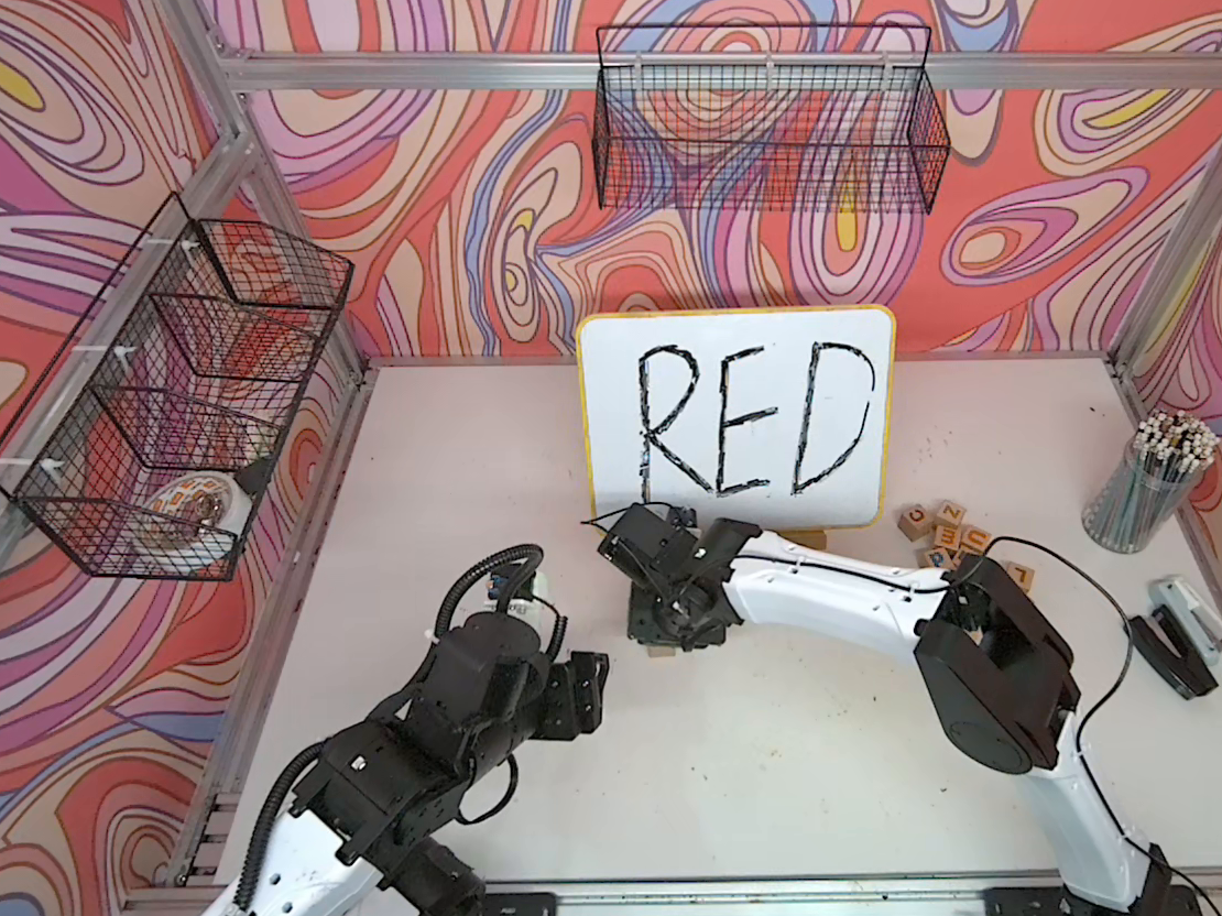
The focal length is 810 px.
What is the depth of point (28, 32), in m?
0.670
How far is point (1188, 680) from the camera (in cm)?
87.5
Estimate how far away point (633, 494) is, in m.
0.943
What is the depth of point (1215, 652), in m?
0.905
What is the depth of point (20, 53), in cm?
66.4
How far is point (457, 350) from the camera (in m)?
1.248
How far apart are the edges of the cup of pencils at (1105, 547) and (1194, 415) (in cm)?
19.6
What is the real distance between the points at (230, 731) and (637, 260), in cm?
76.6
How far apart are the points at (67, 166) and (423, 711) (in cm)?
58.3
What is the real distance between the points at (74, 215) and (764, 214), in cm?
74.9
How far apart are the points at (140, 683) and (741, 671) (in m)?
0.614
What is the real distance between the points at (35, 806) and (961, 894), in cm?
82.6
